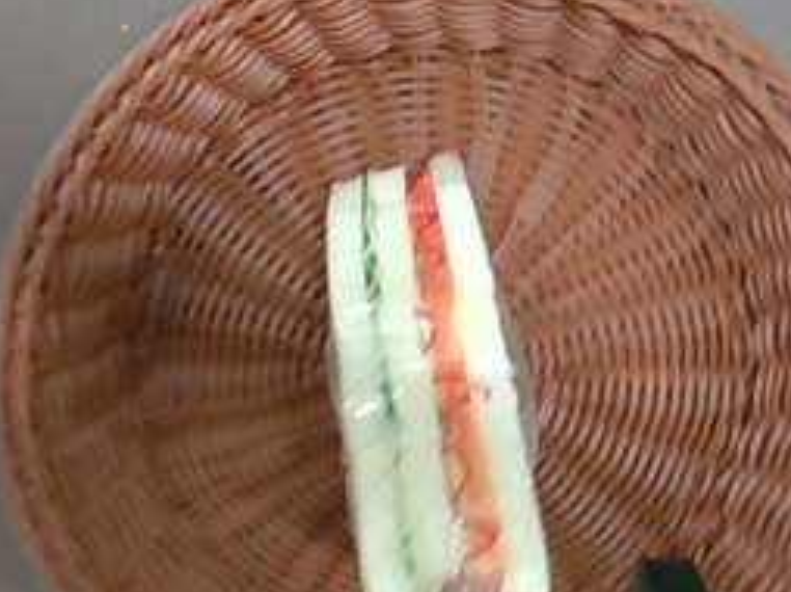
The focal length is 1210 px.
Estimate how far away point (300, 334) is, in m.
0.43
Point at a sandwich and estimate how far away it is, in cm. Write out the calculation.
Position in the image: (431, 397)
Edges: (340, 429), (525, 402)
Size in pixels = sqrt((525 - 340)**2 + (429 - 402)**2) = 187 px
Real size ~ 5.4 cm
Depth = focal length * real size / size in pixels = 1210 * 5.4 / 187 = 34.9 cm
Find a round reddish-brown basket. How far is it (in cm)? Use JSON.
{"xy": [147, 366], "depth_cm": 43.6}
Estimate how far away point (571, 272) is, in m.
0.42
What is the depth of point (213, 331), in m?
0.43
